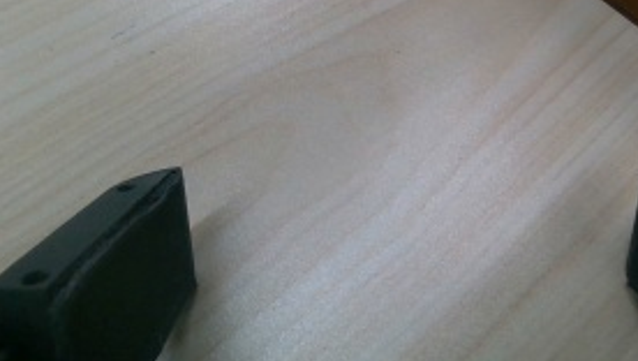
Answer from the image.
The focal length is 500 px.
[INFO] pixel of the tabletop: (x=334, y=114)
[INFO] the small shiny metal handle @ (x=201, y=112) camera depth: Small shiny metal handle not visible.
